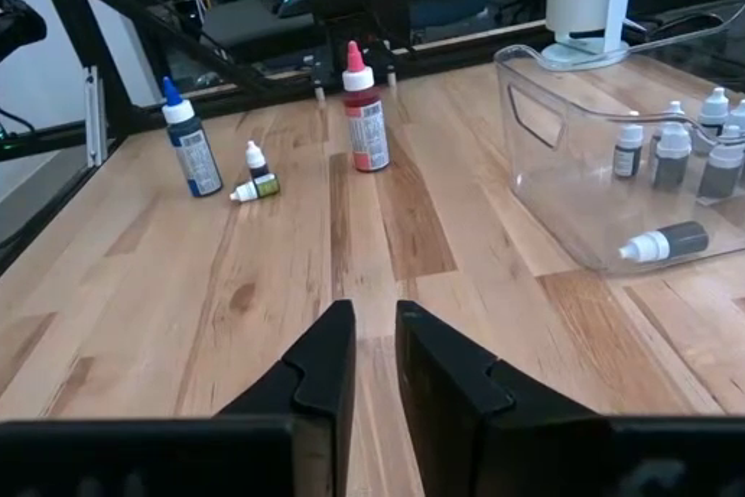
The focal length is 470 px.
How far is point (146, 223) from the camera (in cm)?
47.4
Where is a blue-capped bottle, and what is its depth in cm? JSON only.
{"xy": [186, 133], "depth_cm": 45.8}
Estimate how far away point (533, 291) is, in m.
0.289
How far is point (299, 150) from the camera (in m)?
0.548
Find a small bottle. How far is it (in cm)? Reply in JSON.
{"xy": [363, 98], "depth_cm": 42.7}
